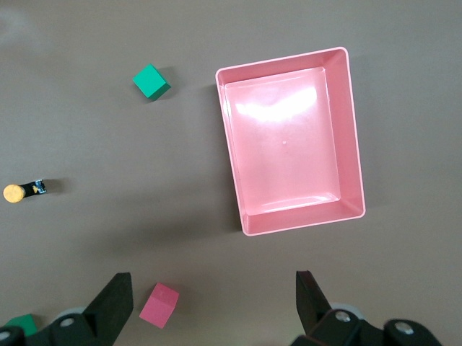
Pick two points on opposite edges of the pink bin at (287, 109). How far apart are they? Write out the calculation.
Actual size ≈ 32.4 cm
Edge pixels: (280, 58), (309, 225)
Size in the image = √((309 - 280)² + (225 - 58)²) = 169 px
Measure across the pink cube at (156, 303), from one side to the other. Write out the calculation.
Actual size ≈ 5.9 cm
Edge pixels: (148, 299), (172, 312)
Size in the image = √((172 - 148)² + (312 - 299)²) = 27 px
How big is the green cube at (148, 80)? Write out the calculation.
Actual size ≈ 6.0 cm
Edge pixels: (140, 71), (161, 94)
Size in the image = √((161 - 140)² + (94 - 71)²) = 31 px
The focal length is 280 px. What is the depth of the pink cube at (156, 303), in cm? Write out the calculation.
Depth = focal length × actual size / size in the image = 280 × 5.9 / 27 = 61.2 cm
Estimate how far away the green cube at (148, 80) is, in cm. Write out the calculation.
Depth = focal length × actual size / size in the image = 280 × 6.0 / 31 = 54.2 cm
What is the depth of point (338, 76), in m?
0.548
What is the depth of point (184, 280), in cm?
67.1
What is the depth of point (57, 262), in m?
0.669
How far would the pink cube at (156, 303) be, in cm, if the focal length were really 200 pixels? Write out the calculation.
Depth = focal length × actual size / size in the image = 200 × 5.9 / 27 = 43.7 cm
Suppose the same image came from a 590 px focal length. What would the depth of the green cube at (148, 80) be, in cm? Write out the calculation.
Depth = focal length × actual size / size in the image = 590 × 6.0 / 31 = 114.2 cm
